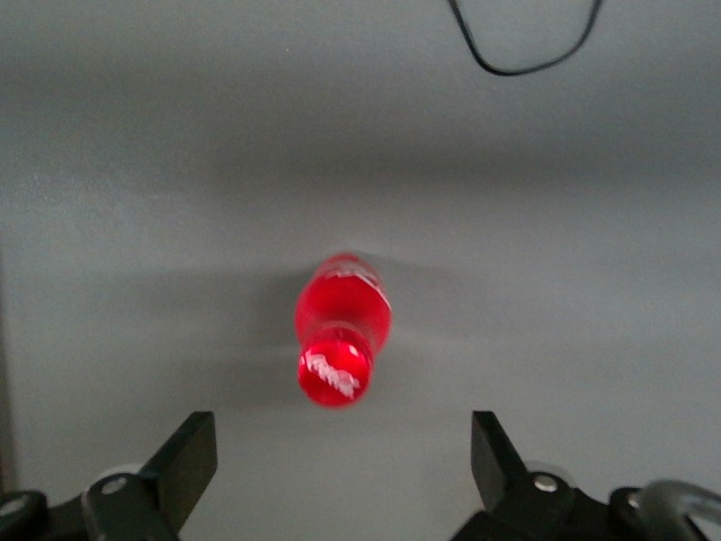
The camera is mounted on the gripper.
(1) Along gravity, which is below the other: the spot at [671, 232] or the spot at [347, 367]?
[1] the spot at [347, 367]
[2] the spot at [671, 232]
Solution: 2
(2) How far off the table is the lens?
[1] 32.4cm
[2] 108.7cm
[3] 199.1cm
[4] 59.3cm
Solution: 1
